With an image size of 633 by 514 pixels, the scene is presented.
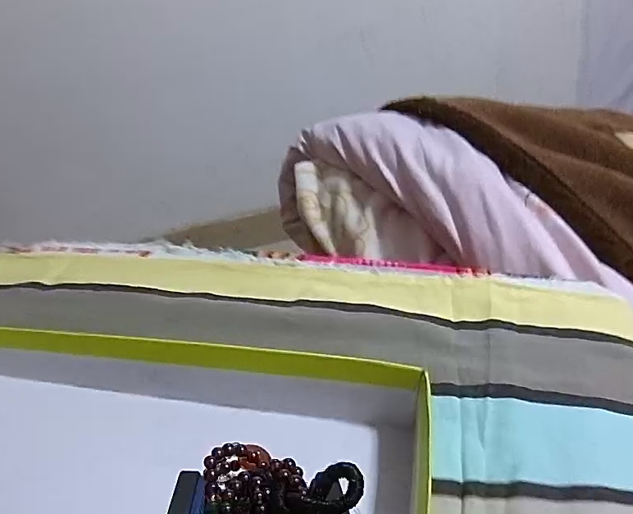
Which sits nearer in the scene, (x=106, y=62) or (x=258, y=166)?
(x=106, y=62)

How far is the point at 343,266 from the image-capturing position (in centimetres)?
30.9

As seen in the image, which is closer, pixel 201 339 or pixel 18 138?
pixel 201 339

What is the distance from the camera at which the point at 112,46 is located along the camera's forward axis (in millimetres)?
1021

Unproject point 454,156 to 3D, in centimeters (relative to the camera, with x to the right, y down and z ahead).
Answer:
(13.4, -10.1, 47.6)

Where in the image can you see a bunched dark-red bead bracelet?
(257, 509)

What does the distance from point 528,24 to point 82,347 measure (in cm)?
154.8

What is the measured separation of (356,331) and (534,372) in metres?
0.09

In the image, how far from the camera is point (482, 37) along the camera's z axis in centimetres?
130.8

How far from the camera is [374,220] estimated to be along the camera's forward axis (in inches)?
20.54

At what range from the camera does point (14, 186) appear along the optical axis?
3.539 feet

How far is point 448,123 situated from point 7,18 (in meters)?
0.96

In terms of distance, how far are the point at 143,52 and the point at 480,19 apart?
2.958 ft

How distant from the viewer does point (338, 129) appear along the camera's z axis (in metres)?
0.58

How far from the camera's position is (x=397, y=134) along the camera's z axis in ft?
1.74

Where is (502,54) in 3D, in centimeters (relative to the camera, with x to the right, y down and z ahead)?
(55.4, -62.0, 135.3)

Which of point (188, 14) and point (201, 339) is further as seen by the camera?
point (188, 14)

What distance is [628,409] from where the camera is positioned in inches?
8.06

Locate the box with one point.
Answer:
[175, 349]
